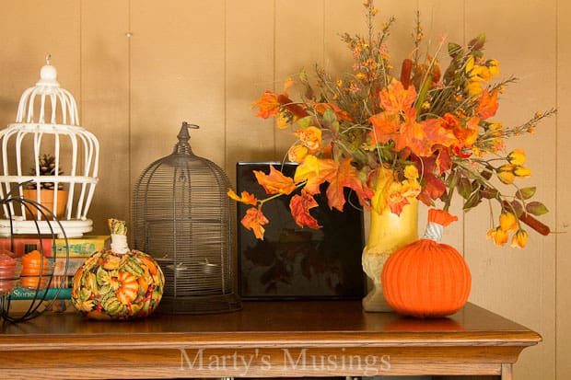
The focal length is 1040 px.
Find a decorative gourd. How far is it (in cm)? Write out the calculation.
Position in the image: (427, 274)
Edges: (414, 316), (446, 212)
Size in the image = √((446 - 414)² + (316 - 212)²) = 109 px
Real size ≈ 20.6 cm
Distance = focal length × real size / size in the image = 1040 × 20.6 / 109 = 196.6 cm
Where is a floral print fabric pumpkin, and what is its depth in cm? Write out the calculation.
Position in the image: (118, 282)
Edges: (76, 308), (152, 259)
Size in the image = √((152 - 76)² + (308 - 259)²) = 90 px
Real size ≈ 17.2 cm
Distance = focal length × real size / size in the image = 1040 × 17.2 / 90 = 198.8 cm
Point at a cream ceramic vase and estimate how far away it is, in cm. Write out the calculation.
Position in the image: (386, 246)
Edges: (365, 310), (413, 199)
Size in the image = √((413 - 365)² + (310 - 199)²) = 121 px
Real size ≈ 24.5 cm
Distance = focal length × real size / size in the image = 1040 × 24.5 / 121 = 210.6 cm
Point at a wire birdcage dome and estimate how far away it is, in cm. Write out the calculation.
Position in the image: (188, 229)
Edges: (182, 124), (204, 312)
Size in the image = √((204 - 182)² + (312 - 124)²) = 189 px
Real size ≈ 40.6 cm
Distance = focal length × real size / size in the image = 1040 × 40.6 / 189 = 223.4 cm
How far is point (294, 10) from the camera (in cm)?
244.1
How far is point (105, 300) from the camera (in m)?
1.958
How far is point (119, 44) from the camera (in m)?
2.404
